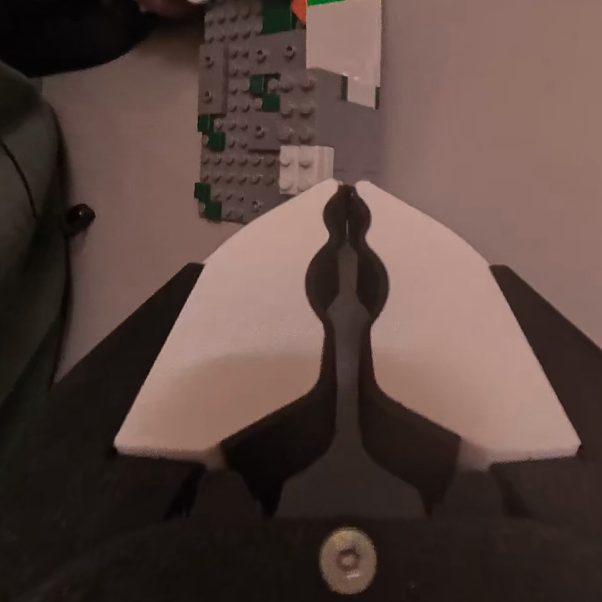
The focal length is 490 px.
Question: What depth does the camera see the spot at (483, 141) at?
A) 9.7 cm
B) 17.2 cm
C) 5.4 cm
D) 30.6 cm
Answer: B) 17.2 cm

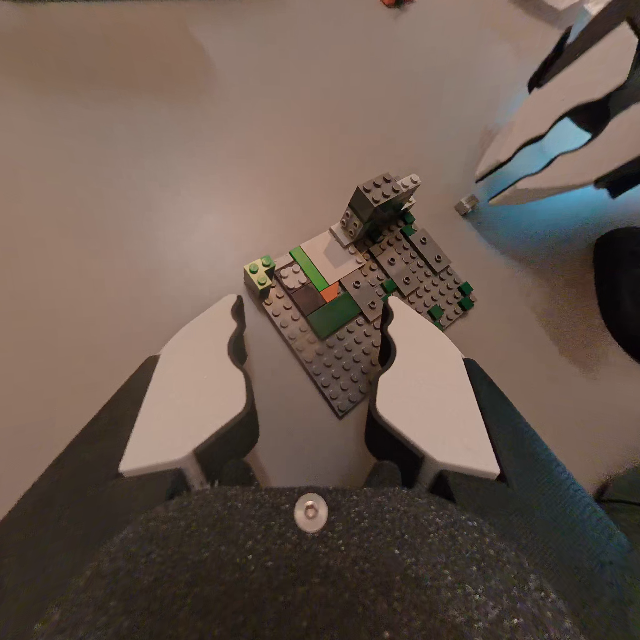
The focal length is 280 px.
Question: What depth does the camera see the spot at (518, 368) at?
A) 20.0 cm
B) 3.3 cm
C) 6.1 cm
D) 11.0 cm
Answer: A) 20.0 cm

